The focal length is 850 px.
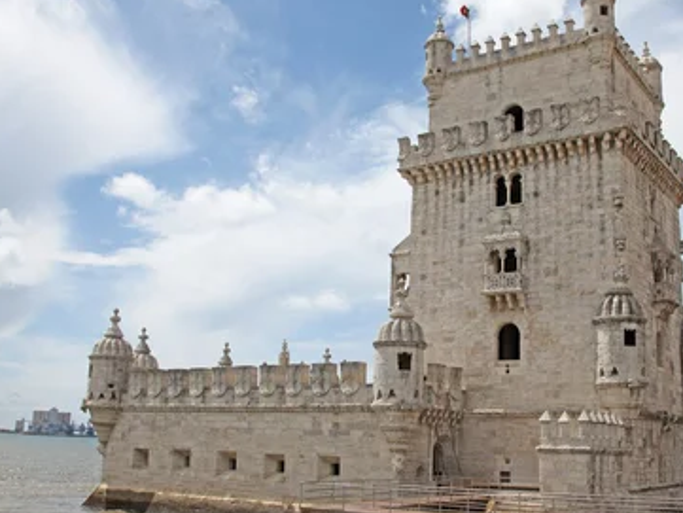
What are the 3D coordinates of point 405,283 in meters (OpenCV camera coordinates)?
(2.71, 1.12, 35.71)

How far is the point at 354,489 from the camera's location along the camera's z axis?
92.7 feet

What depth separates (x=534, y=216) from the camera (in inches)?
1193

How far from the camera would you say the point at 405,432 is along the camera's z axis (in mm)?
27631

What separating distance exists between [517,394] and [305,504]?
902 cm

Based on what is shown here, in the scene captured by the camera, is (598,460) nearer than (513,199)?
Yes

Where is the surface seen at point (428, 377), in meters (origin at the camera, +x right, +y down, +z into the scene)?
(2.96, 4.11, 28.76)

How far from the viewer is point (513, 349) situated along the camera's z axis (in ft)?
99.1

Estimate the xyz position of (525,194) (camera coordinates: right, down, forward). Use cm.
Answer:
(665, -226, 3068)

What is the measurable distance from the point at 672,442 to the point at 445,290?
10149 mm

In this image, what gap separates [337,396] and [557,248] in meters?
9.28

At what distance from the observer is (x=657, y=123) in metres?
35.6

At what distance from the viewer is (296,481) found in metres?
30.6

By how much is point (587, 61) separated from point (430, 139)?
21.2ft

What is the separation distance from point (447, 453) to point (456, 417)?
4.26 feet

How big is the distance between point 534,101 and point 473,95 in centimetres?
260

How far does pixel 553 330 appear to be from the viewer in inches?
1142

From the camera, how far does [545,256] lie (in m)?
29.8

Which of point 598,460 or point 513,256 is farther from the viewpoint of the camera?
point 513,256

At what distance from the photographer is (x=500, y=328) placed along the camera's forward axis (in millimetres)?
30517
